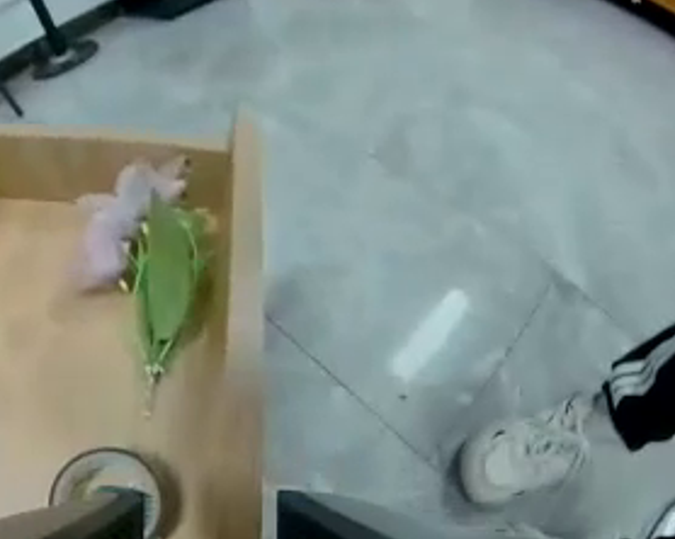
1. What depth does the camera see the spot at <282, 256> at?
0.612m.
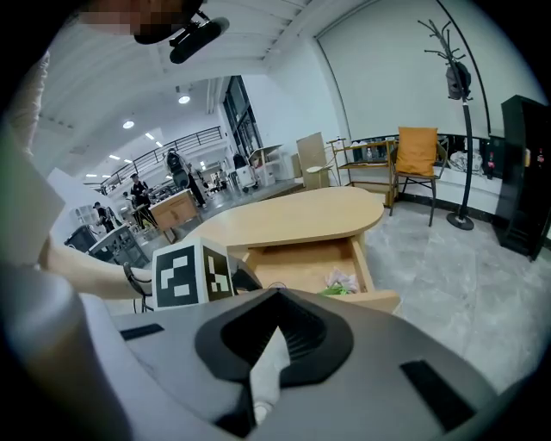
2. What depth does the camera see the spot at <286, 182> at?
2.725m.
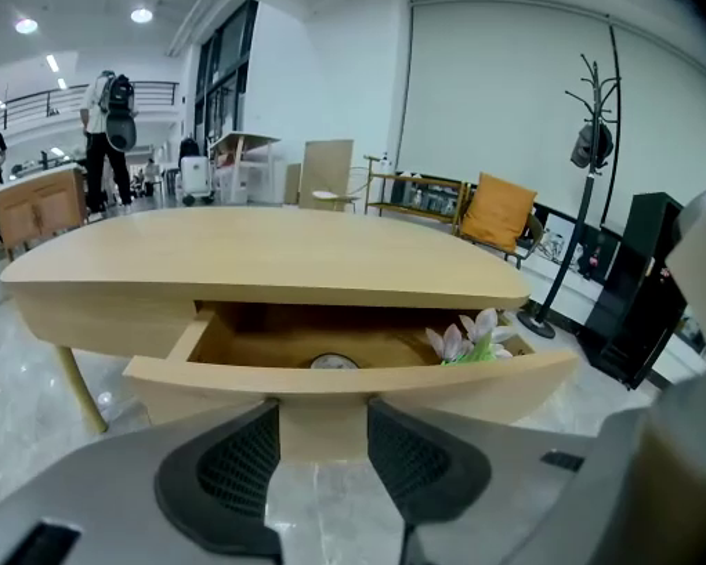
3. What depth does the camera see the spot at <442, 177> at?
1.665m.
